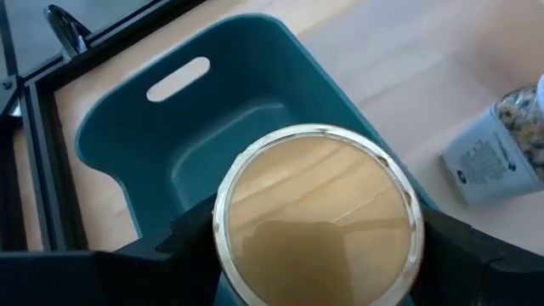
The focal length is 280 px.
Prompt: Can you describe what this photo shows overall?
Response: A dark teal plastic bin with a handle slot sits on a light wooden surface, and a round object with a shiny, tan-looking top is held in front of it by a dark gripper. A clear-sided container of small mixed pieces is at the right edge. Part of a black frame is visible on the left.

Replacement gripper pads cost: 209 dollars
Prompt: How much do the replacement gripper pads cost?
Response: 209 dollars

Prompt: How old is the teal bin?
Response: Can't tell from the photo.

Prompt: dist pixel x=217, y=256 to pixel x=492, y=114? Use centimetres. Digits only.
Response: 13.6

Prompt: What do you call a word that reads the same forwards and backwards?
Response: A palindrome

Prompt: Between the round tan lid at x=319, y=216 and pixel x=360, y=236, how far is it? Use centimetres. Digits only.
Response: 1.3

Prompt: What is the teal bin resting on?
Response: The teal bin is on a light wooden surface.

